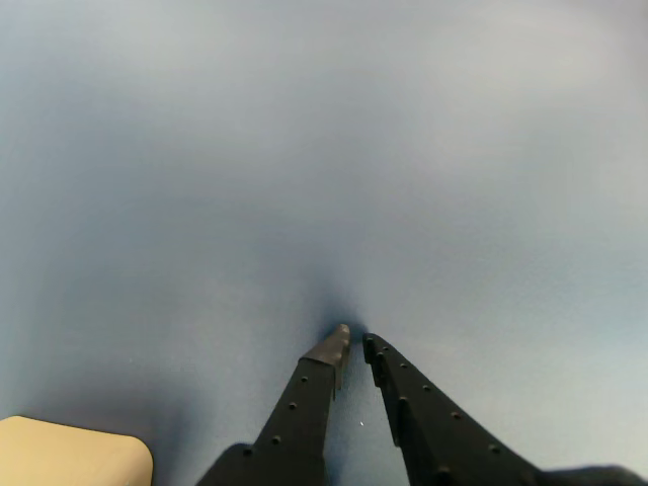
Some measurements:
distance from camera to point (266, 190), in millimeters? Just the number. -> 125
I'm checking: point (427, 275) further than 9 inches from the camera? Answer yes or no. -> No
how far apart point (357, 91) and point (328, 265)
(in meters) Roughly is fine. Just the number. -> 0.09
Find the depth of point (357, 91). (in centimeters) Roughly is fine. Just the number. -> 13
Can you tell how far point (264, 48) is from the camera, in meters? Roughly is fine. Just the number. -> 0.13
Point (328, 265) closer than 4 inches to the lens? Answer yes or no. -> No
